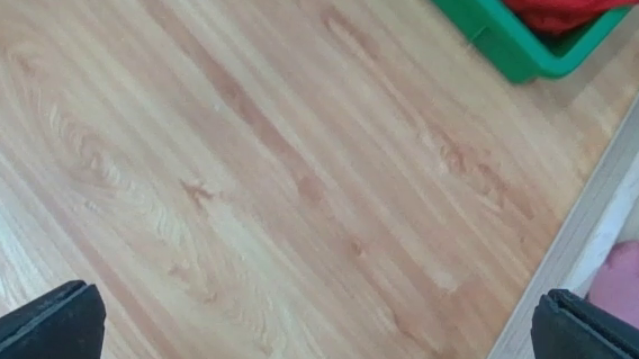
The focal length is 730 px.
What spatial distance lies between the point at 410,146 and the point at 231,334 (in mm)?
181

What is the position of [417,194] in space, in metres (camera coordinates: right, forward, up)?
(0.069, 0.510, -0.011)

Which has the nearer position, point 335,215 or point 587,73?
point 335,215

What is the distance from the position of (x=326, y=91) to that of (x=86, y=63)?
0.16m

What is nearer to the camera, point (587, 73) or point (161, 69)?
point (161, 69)

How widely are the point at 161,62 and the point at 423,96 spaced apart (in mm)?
186

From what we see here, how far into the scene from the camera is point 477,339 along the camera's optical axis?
0.49 meters

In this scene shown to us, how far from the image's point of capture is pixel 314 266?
48.1 centimetres

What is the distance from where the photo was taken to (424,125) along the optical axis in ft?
1.72

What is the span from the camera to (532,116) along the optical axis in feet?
1.79

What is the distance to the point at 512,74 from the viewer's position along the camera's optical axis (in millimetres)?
535

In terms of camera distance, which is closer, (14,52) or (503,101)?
(14,52)

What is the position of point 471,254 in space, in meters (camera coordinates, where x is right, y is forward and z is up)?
(0.107, 0.507, -0.053)

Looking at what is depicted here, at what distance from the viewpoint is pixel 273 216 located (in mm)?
483

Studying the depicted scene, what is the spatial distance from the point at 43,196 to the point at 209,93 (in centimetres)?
12.7

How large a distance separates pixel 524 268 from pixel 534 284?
1.5cm

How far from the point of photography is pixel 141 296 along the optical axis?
0.45m

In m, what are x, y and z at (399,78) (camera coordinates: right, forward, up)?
(0.058, 0.529, 0.073)

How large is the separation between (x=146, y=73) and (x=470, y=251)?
253mm

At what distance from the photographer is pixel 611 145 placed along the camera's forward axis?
54.7 cm

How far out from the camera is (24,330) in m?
0.11
